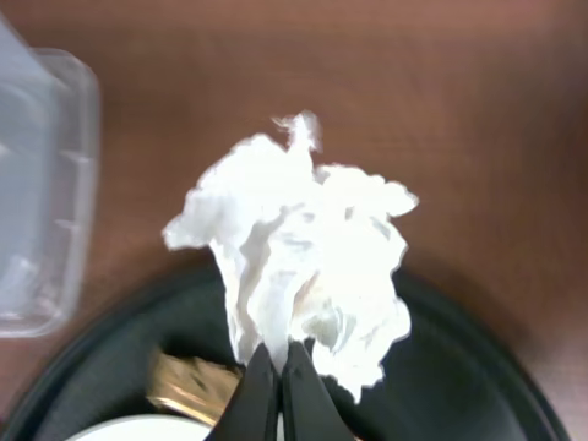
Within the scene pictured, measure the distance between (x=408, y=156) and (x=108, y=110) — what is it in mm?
218

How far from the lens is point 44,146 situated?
0.272 metres

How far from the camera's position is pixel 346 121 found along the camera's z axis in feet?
0.943

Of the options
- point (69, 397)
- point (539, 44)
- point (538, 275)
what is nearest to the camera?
point (69, 397)

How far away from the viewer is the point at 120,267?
0.871 ft

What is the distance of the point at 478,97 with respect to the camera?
29.4 cm

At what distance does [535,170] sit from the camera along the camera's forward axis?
11.26 inches

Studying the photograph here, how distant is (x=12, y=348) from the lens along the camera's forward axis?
9.99 inches

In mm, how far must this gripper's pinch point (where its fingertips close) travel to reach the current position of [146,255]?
198

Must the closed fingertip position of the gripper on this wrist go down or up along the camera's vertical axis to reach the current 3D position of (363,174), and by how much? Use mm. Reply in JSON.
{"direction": "up", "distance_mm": 66}

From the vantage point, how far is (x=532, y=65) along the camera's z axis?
0.982 ft

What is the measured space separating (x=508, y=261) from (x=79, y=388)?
29.6 centimetres

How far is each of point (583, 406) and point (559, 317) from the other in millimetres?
57

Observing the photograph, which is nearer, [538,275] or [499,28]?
[538,275]

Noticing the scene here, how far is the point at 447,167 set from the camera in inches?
11.20

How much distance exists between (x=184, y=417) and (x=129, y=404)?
0.039 m

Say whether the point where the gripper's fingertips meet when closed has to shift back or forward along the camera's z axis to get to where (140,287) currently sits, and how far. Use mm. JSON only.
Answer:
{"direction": "forward", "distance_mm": 168}

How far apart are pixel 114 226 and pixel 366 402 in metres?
0.204

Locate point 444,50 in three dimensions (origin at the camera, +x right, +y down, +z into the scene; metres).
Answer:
(0.112, -0.127, 0.298)

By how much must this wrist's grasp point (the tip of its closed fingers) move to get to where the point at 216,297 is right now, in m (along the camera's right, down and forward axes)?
(-0.048, 0.016, 0.165)

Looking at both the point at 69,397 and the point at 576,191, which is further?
the point at 576,191

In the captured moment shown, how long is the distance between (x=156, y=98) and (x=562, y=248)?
306 mm

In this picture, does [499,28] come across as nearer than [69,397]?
No

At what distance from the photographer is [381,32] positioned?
299mm

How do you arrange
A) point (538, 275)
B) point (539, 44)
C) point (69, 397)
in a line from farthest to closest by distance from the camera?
1. point (539, 44)
2. point (538, 275)
3. point (69, 397)

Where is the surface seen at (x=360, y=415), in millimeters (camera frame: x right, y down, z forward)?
(42, 123, 251)

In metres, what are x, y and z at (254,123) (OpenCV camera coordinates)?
(-0.029, -0.070, 0.285)
